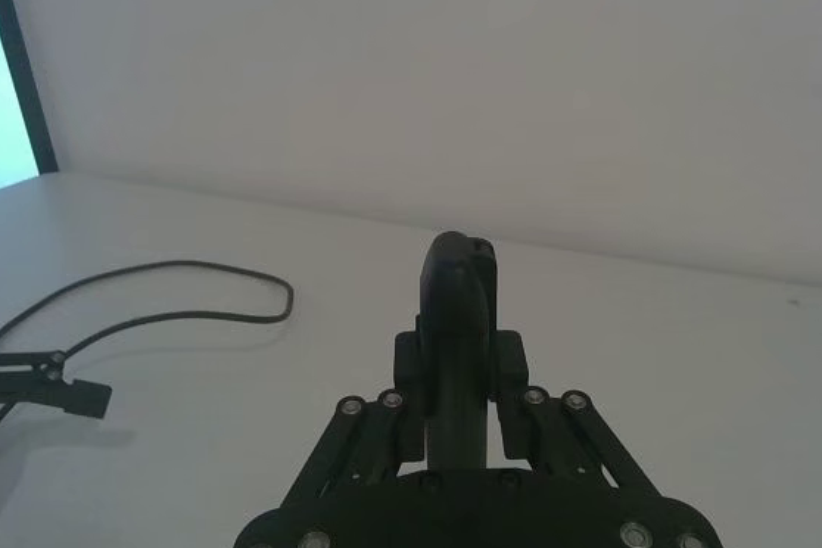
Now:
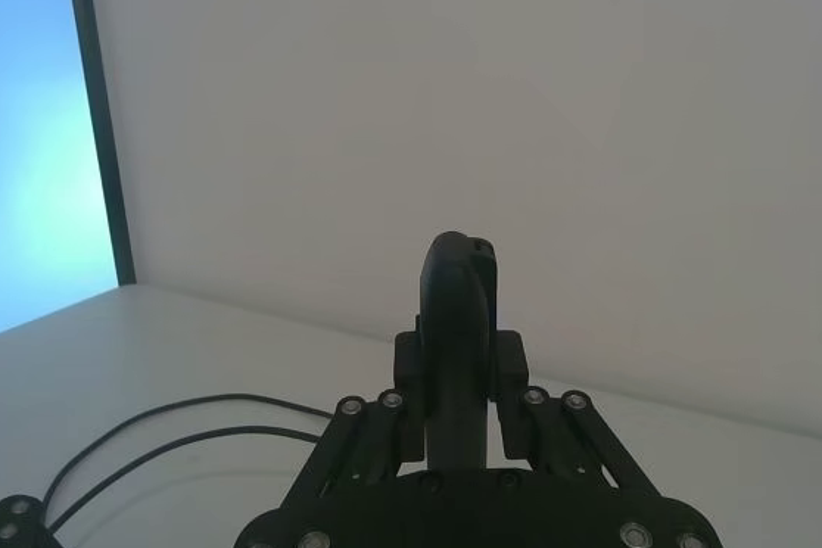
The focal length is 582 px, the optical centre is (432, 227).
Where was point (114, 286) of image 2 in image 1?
[33, 175]
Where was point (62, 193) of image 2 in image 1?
out of view
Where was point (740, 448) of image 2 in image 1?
[660, 286]
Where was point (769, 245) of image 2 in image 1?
[694, 93]
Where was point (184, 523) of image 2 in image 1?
[130, 373]
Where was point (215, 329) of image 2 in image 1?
[148, 208]
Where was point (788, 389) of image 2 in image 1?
[705, 233]
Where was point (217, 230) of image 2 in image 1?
[141, 108]
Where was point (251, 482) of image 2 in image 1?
[195, 336]
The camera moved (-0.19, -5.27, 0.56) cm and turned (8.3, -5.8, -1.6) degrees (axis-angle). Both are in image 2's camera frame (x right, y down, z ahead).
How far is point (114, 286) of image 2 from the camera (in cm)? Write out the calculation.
Same point in image 1: (33, 175)
Lens distortion: small
Without the rotation = (33, 175) rotated by (-8.3, 5.8, 1.6) degrees = (116, 250)
Shift in y = 250 - 286 = -36 px
Pixels from centre = 250 - 227 = 23 px
Depth = (focal length · move down - pixels from centre · move ahead) / shift = (582 · (-5.27) - 23 · 0.56) / (-36) = (-3067.14 - 12.88) / (-36) = -3080.02 / (-36) = 85.6 cm
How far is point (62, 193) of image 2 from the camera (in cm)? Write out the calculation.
Same point in image 1: out of view, so can't triangulate
Depth by eye ≈ 81.6 cm
